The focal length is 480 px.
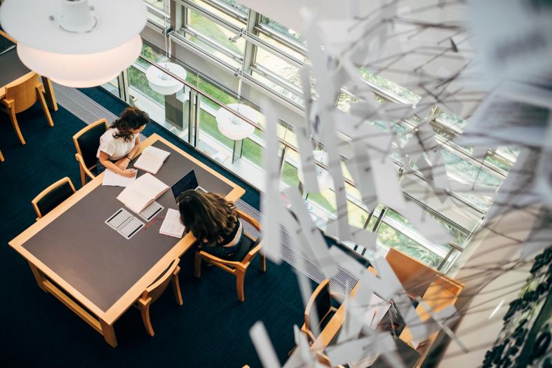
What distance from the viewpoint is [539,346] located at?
0.96 meters

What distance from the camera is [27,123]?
6.07 meters

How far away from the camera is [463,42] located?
1.02 m

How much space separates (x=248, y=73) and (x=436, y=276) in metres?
7.59

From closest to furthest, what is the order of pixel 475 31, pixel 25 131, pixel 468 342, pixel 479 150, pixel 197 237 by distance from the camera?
pixel 475 31 → pixel 479 150 → pixel 468 342 → pixel 197 237 → pixel 25 131

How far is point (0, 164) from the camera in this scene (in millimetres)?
5594

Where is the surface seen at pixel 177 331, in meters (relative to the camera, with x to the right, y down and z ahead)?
(-0.96, 1.43, 4.66)

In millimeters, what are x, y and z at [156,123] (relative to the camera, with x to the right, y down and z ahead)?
(-1590, -807, 6336)

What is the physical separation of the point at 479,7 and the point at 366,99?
0.26 meters

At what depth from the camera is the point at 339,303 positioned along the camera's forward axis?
485 cm

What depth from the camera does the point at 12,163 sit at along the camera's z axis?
562 centimetres

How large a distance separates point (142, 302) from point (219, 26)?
5.87 m

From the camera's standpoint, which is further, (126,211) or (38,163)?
(38,163)

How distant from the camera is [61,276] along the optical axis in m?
3.93

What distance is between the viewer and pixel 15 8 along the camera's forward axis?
7.45 ft

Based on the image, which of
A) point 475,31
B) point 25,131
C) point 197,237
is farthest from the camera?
point 25,131

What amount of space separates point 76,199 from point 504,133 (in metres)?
4.19

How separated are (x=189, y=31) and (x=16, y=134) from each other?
12.9 feet

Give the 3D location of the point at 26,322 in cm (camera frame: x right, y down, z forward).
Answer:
(-236, 131, 452)

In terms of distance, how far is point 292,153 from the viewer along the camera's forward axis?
5055mm

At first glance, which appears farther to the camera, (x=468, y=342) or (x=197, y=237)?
(x=197, y=237)

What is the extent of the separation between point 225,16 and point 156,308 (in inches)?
208

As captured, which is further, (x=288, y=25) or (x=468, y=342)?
(x=288, y=25)
